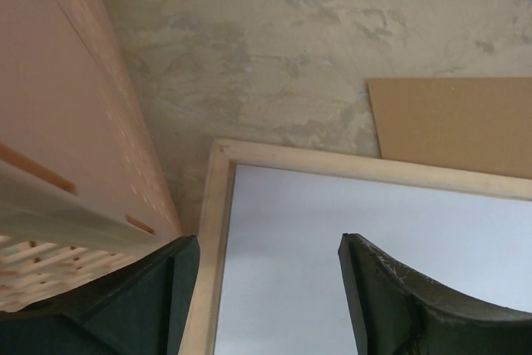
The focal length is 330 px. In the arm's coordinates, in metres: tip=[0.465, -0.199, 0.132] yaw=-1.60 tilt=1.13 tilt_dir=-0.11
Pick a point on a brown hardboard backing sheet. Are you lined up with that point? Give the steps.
Brown hardboard backing sheet: at (508, 126)
Spot straight below the gripper: (250, 260)
Offset right in the image ≈ 0.256 m
Offset up in the image ≈ 0.138 m
Image right, in the arm's axes = (cos(yaw), sin(yaw)) = (cos(-1.60), sin(-1.60)) = (-0.029, -1.000)
Image up, in the arm's axes = (-sin(yaw), cos(yaw)) = (1.000, -0.029)
Move = offset right · image right + offset up · image up = 0.256 · (-0.029, -1.000) + 0.138 · (1.000, -0.029) = (0.131, -0.260) m
Target = tip + move = (0.465, -0.199) + (0.131, -0.260) = (0.596, -0.459) m
Length of the move = √(0.131² + (-0.260)²) = 0.291 m
Lined up (within 0.02 m)? 0.291 ≥ 0.02, so no
